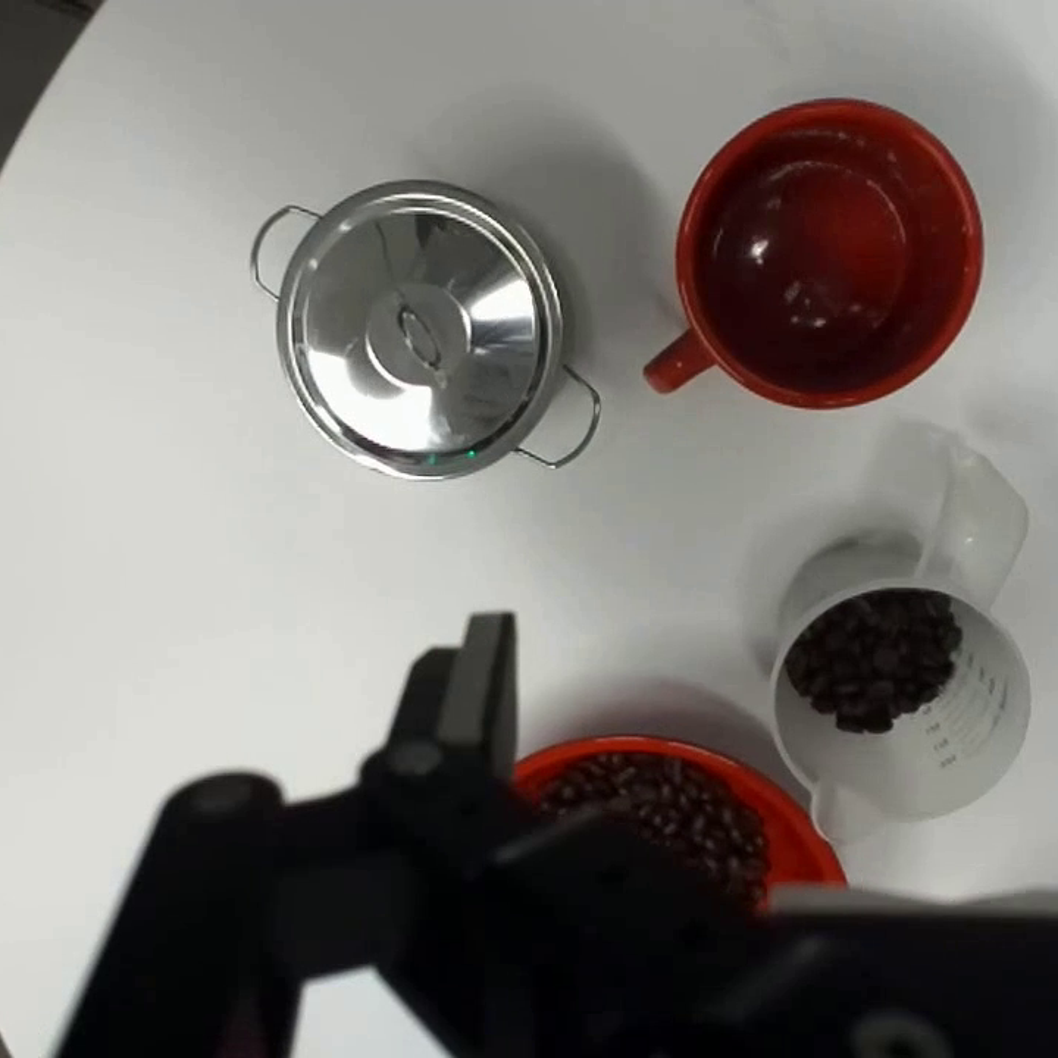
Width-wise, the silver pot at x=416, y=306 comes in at 100 millimeters.
